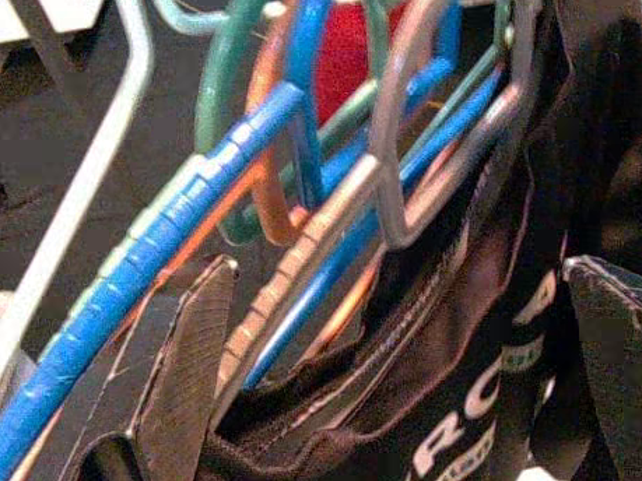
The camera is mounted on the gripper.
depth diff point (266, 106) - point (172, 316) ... 1.5 in.
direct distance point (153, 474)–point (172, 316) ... 0.8 in.
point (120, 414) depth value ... 2.8 in.
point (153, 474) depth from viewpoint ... 2.8 in.
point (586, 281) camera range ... 3.9 in.
